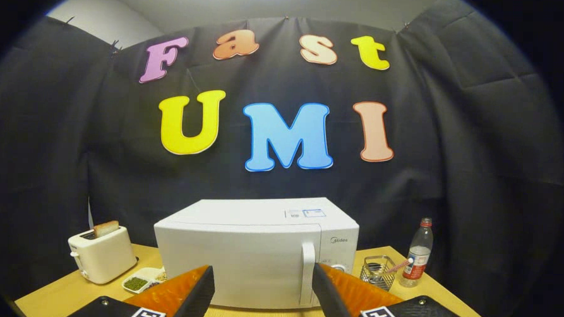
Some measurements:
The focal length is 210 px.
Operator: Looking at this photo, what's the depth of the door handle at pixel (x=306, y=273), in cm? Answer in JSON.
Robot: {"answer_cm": 30.5}
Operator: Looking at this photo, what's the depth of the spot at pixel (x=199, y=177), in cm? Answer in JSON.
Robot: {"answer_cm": 77.1}
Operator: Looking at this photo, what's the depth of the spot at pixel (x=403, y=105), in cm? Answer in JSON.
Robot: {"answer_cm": 80.1}
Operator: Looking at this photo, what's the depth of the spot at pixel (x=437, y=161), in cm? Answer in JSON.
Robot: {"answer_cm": 72.2}
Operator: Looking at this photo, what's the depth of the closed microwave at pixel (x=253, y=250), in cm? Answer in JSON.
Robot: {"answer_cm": 31.7}
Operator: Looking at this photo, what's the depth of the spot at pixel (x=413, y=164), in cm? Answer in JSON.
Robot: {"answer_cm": 74.4}
